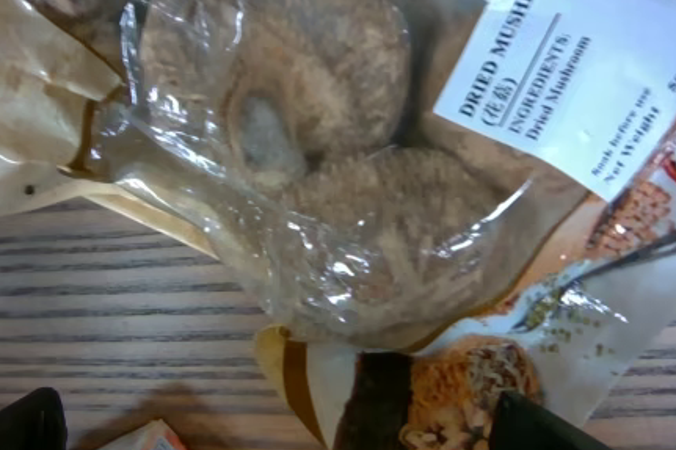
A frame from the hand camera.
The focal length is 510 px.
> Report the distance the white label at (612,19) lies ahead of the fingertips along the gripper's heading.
0.017m.
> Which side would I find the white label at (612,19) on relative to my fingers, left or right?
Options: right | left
right
